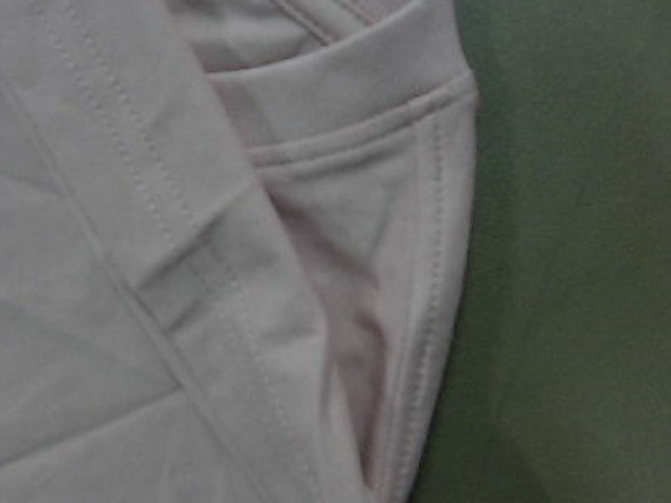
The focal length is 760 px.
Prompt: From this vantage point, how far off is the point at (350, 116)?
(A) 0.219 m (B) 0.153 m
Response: (B)

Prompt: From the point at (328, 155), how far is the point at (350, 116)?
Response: 0.009 m.

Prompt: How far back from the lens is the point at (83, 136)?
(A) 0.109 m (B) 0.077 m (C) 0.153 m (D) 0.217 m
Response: (C)

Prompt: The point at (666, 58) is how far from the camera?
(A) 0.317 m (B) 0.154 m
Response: (B)

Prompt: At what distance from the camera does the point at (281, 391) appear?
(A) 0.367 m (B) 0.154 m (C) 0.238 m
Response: (B)

